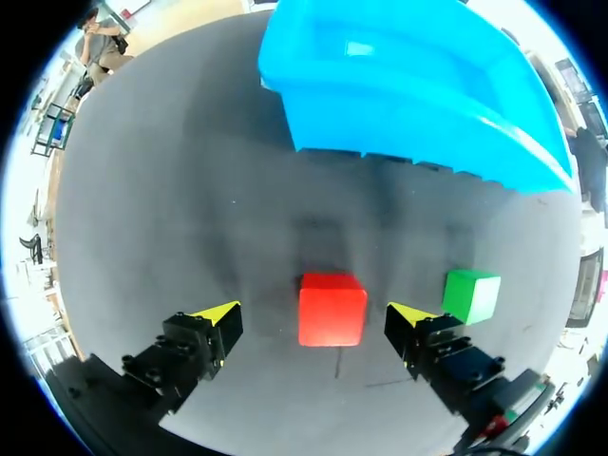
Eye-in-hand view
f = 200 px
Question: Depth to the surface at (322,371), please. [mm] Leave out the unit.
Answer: 111

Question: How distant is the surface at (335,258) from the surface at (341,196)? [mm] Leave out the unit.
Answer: 35

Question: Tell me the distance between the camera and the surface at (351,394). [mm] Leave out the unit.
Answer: 112

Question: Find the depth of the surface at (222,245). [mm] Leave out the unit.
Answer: 107

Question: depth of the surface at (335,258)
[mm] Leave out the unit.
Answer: 109

